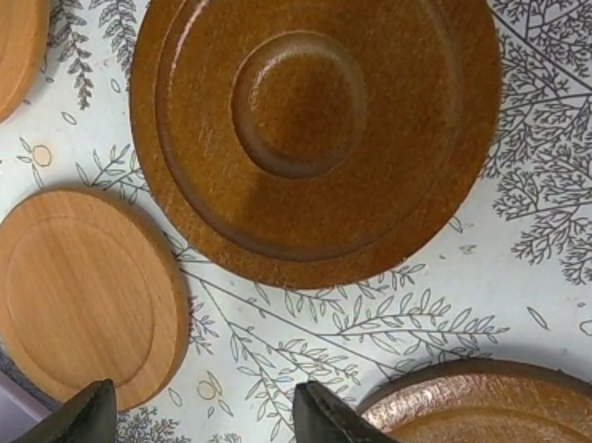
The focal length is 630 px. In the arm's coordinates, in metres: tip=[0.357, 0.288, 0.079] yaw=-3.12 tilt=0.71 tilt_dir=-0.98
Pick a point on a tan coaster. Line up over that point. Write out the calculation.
Tan coaster: pixel (85, 283)
Where the gripper would land: (295, 315)
Offset right in the picture ≈ -0.080 m
Offset up in the picture ≈ 0.005 m
Picture right, in the arm's axes = (cos(yaw), sin(yaw)) = (cos(-3.12), sin(-3.12)) = (-1.000, -0.022)
Picture up, in the arm's axes = (-sin(yaw), cos(yaw)) = (0.022, -1.000)
Move = offset right × picture right + offset up × picture up = -0.080 × (-1.000, -0.022) + 0.005 × (0.022, -1.000) = (0.080, -0.003) m
New position = tip + move = (0.357, 0.288) + (0.080, -0.003) = (0.437, 0.285) m
Distance to move = √(0.080² + (-0.003)²) = 0.080 m
Already lined up (within 0.02 m)? 0.080 ≥ 0.02, so no
